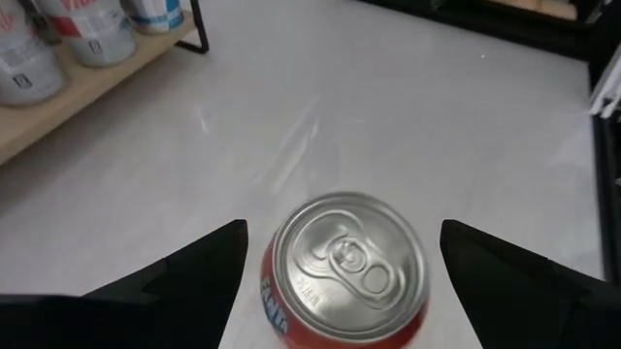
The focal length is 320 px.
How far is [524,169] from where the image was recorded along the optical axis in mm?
300

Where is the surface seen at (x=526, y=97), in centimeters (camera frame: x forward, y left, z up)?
(36.5, -25.0, 9.4)

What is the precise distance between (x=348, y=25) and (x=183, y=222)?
1.145 ft

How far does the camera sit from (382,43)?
419 mm

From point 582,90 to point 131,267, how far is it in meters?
0.514

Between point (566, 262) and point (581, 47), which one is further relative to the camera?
point (581, 47)

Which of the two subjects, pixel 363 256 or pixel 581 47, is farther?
pixel 581 47

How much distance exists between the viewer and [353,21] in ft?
1.469

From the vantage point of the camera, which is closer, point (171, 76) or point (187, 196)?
point (187, 196)

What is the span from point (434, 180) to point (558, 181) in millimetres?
120

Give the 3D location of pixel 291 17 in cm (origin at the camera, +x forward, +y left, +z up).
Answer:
(44.5, 3.1, 22.8)

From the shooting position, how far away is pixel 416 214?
0.265 meters

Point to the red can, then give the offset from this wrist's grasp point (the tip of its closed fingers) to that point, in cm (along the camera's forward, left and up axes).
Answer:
[346,274], offset (-0.4, -0.1, -1.4)

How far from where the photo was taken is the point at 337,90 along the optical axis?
14.00 inches

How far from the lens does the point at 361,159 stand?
0.978 ft

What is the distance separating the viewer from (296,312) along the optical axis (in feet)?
0.326

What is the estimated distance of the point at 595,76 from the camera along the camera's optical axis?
15.38 inches

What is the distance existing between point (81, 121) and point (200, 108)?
11.6 centimetres
